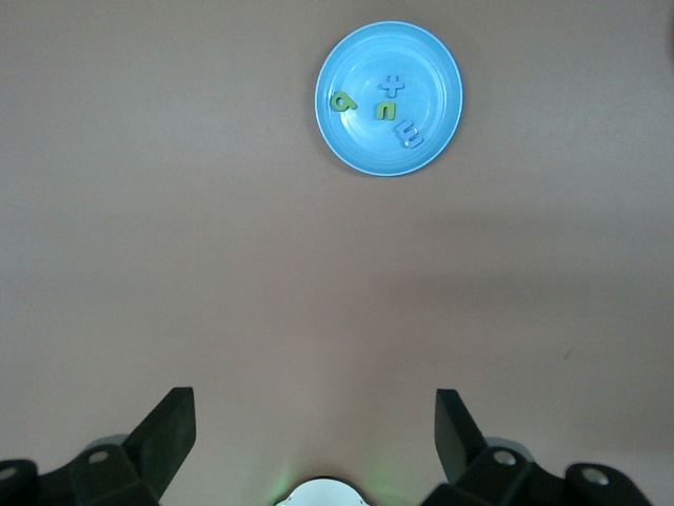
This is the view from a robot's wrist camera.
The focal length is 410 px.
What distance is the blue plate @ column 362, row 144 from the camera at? 58.3 cm
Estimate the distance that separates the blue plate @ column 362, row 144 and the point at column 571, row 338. 44.3 cm
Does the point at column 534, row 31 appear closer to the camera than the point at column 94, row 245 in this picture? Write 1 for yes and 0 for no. 1
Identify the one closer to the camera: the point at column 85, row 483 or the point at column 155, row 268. the point at column 85, row 483
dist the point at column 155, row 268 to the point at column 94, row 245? 10.2 cm
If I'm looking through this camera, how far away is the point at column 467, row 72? 56.1 cm
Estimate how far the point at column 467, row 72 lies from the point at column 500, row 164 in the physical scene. 13.7 cm
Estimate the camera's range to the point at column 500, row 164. 58.6 cm
